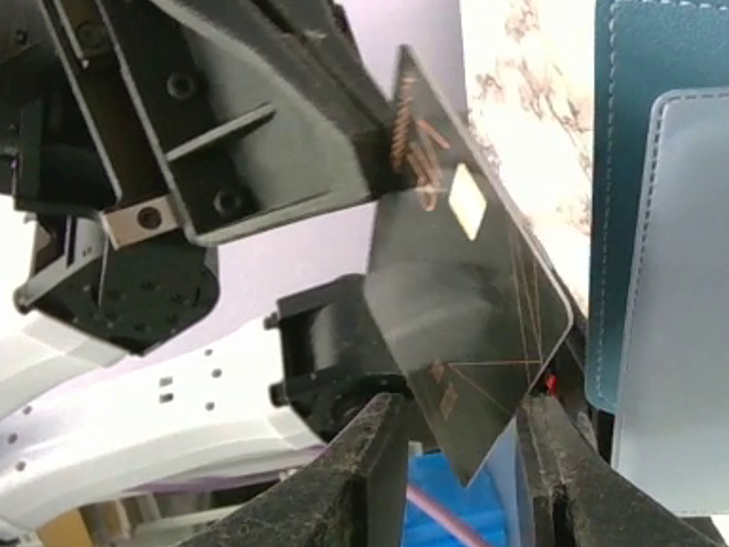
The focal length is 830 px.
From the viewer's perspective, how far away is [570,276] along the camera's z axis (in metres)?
0.424

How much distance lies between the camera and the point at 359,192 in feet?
0.511

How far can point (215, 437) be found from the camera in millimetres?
442

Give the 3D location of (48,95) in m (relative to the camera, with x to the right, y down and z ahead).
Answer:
(-0.102, -0.058, 0.293)

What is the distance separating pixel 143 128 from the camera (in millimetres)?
232

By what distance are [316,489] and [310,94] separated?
0.088m

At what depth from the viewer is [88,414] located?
1.530ft

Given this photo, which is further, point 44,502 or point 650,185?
point 44,502

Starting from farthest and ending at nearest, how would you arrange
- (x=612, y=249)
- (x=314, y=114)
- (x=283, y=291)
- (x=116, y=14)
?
(x=283, y=291) > (x=116, y=14) > (x=314, y=114) > (x=612, y=249)

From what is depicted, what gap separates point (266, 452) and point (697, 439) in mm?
322

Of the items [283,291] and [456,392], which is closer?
[456,392]

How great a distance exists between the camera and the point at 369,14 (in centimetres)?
66.4

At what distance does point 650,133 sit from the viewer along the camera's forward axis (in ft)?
0.396

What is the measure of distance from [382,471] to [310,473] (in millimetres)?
13

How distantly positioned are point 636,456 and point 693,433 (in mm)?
12

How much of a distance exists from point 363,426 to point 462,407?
39mm

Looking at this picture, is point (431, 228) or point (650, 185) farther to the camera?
point (431, 228)

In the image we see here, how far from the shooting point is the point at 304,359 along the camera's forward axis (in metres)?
0.442

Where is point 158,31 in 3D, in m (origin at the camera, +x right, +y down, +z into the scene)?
(-0.049, -0.058, 0.212)

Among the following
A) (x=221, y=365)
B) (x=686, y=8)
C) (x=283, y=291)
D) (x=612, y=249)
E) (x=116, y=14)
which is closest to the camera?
(x=686, y=8)

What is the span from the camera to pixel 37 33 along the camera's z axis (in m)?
0.286

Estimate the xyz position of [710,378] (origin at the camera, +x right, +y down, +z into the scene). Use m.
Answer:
(0.065, 0.020, 0.145)

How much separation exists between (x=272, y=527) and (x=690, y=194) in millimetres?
81
